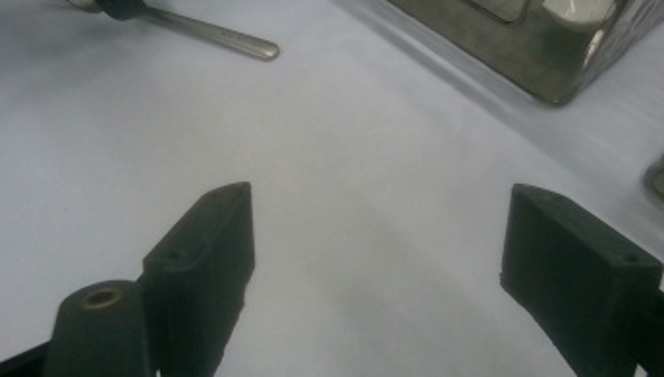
Operator: Could you check which is nearer to the camera, the spot at pixel (616, 51) or the spot at pixel (267, 319)?
Robot: the spot at pixel (267, 319)
Operator: So how far away from us is the spot at pixel (495, 252) in this picture in m?
Robot: about 0.174 metres
Operator: Distance between the spot at pixel (442, 308) and the spot at pixel (495, 252) please
Use m.
Robot: about 0.033 metres
